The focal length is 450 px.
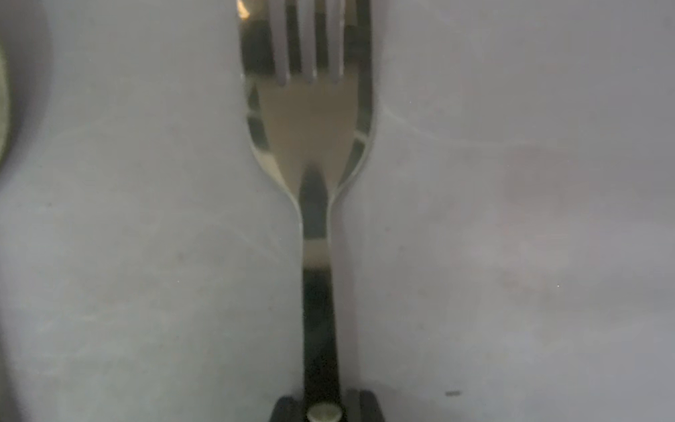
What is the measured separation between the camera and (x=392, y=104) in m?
0.080

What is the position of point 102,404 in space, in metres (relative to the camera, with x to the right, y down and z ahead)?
(-0.050, 0.038, 0.098)

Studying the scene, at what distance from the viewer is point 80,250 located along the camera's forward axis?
3.45 inches

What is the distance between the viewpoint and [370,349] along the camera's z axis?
0.310 feet

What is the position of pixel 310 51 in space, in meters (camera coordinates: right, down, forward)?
(-0.005, -0.026, 0.075)

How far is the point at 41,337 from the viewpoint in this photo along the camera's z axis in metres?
0.093

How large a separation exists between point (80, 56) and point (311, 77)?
0.041 meters

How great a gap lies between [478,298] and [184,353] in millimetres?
60

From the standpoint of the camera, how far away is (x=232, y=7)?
0.245ft

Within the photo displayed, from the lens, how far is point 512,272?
0.296 feet

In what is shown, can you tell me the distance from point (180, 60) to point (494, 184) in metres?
0.061

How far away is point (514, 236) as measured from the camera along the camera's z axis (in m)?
0.088

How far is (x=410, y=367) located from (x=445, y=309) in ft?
0.045

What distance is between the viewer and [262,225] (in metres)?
0.087

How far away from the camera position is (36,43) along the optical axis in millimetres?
76

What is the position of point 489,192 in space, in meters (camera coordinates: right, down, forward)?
(0.028, -0.004, 0.085)

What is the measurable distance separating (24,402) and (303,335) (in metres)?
0.061

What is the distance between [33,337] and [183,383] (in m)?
0.032
